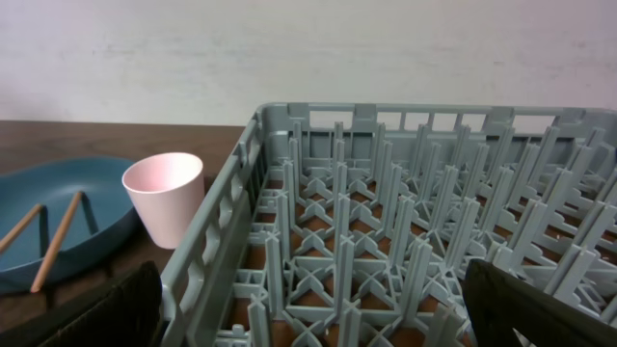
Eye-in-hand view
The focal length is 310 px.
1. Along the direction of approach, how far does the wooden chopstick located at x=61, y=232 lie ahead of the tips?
about 7.6 in
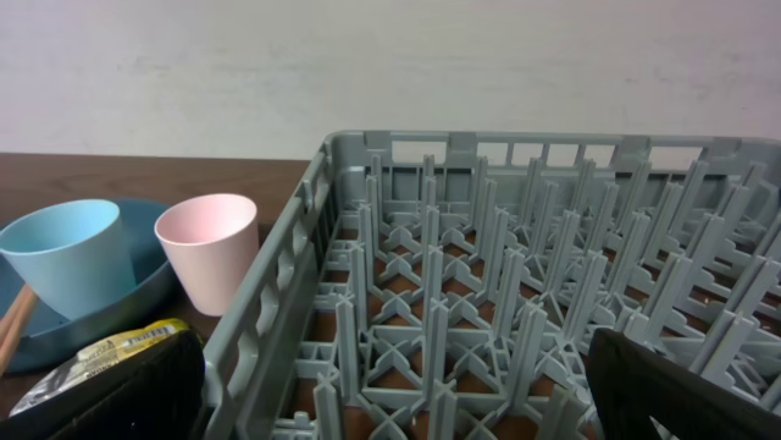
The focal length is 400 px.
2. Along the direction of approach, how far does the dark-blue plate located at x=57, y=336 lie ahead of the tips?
about 5.2 in
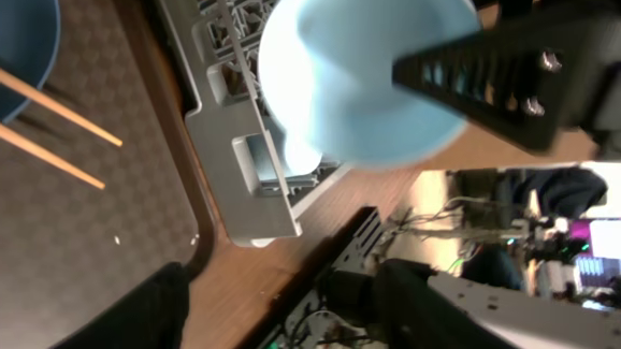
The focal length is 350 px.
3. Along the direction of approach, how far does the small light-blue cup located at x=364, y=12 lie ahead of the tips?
about 5.6 in
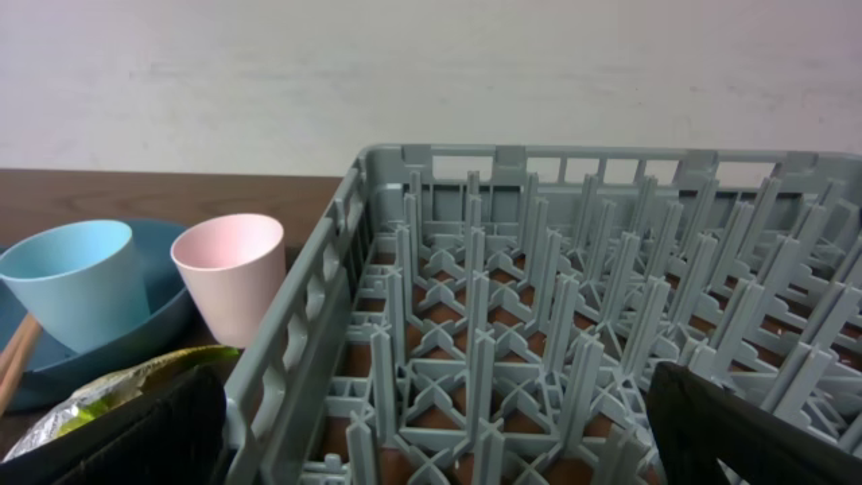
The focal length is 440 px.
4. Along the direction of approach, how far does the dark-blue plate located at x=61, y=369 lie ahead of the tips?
about 5.1 in
